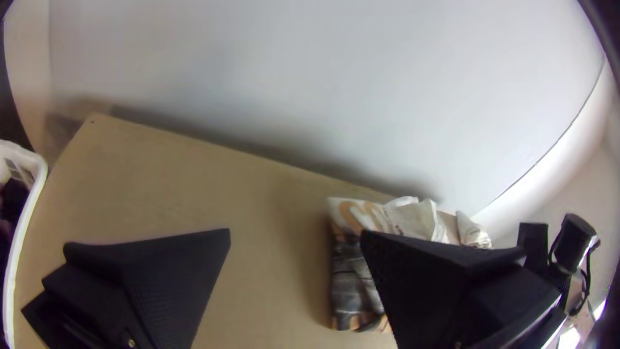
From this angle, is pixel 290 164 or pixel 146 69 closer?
pixel 146 69

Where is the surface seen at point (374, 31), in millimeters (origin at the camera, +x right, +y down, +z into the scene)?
(151, -277, 332)

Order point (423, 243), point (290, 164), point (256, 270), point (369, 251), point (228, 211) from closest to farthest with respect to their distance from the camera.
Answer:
point (423, 243) < point (369, 251) < point (256, 270) < point (228, 211) < point (290, 164)

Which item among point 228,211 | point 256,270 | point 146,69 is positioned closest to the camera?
point 256,270

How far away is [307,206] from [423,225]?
243 mm

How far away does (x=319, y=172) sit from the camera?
2.121 ft

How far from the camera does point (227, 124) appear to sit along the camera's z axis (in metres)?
0.512

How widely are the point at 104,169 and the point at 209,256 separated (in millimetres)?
351

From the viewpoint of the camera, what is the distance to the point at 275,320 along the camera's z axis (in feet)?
0.864

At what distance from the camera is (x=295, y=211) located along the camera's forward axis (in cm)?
39.0

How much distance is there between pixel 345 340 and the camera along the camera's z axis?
275mm

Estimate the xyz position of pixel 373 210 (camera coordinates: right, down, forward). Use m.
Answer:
(0.146, 0.058, 0.390)

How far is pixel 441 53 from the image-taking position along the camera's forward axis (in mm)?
341

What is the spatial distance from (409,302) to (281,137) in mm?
511

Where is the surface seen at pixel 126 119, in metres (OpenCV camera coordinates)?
(-0.470, -0.167, 0.479)

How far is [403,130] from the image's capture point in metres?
0.514

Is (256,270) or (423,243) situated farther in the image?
(256,270)

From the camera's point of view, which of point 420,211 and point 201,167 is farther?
point 420,211

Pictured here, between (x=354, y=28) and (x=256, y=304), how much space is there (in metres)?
0.481

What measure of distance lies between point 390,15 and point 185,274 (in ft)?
1.514

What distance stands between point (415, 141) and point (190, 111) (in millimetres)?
588

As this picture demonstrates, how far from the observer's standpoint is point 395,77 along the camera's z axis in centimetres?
40.5

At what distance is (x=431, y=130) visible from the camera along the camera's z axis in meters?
0.504
